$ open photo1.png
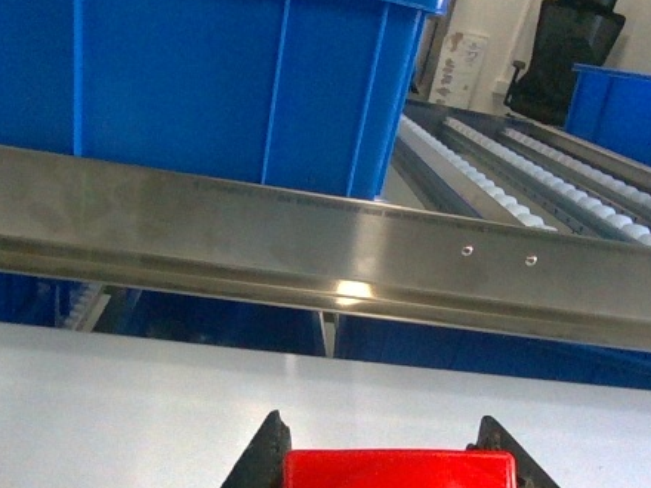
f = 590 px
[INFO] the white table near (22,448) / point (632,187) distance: 92.5cm
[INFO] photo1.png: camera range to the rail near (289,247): 46.1cm
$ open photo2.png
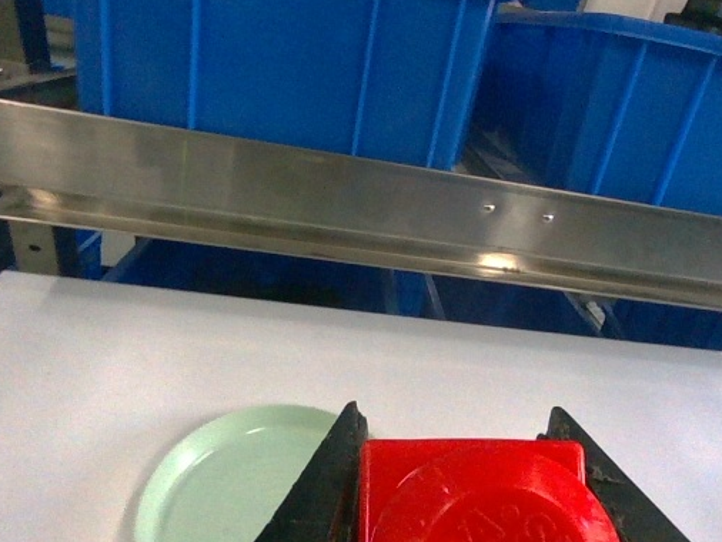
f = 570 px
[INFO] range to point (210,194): 49.2cm
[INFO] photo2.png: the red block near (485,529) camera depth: 6.3cm
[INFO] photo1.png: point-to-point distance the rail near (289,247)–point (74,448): 21.8cm
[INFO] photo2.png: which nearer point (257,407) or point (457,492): Point (457,492)
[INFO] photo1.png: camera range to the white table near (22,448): 41.1cm
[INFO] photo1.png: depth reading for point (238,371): 52.2cm
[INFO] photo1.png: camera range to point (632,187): 95.3cm
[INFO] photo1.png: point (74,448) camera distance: 41.8cm
